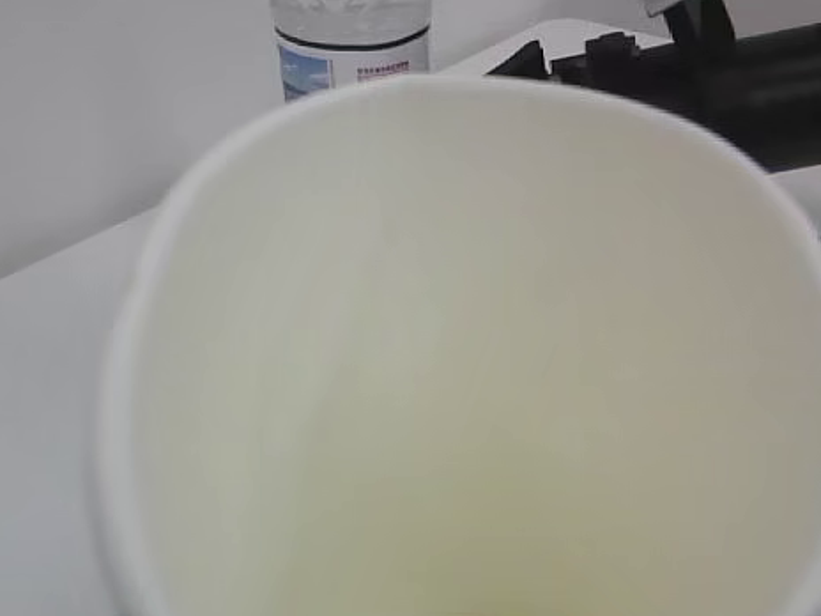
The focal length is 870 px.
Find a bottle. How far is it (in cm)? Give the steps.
Location: (351, 32)
Opposite edges: (276, 45), (429, 45)
Apparent span = 429 - 276 = 153 px
Real span ~ 6.4 cm
Depth = focal length * real span / apparent span = 870 * 6.4 / 153 = 36.4 cm
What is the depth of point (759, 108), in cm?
34.7
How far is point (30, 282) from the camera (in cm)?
46.0
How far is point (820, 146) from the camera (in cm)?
35.4
